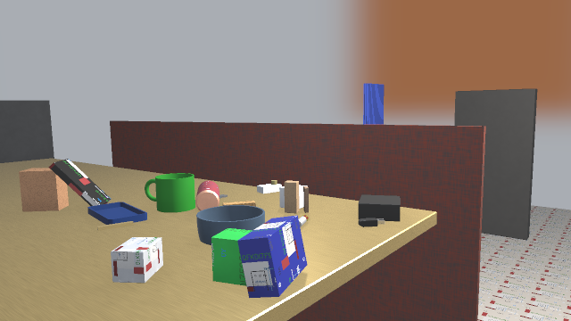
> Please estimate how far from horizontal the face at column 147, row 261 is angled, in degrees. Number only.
90
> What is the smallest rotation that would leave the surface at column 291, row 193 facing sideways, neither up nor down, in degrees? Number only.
0
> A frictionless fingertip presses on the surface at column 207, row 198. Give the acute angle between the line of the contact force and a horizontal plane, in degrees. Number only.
0
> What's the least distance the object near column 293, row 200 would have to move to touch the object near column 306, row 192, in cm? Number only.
1.1
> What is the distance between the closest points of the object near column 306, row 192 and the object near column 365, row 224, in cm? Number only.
14.1
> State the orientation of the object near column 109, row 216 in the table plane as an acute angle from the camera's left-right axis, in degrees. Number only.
50
